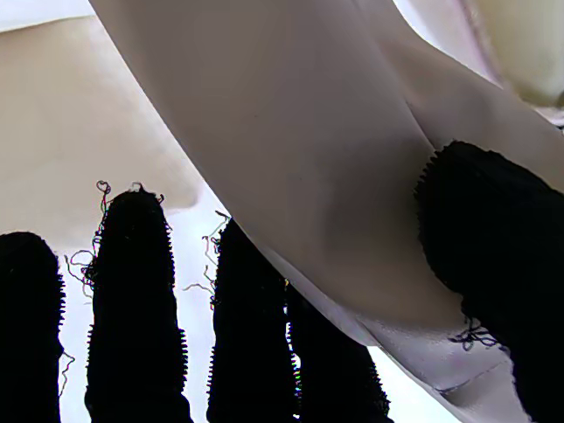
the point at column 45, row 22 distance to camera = 17.4 inches
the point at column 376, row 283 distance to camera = 4.0 inches
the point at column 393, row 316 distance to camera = 4.0 inches
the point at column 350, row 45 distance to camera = 4.0 inches
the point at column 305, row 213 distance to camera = 4.0 inches
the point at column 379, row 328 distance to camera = 4.0 inches
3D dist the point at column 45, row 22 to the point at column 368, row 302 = 18.3 inches
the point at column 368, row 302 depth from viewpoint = 4.0 inches
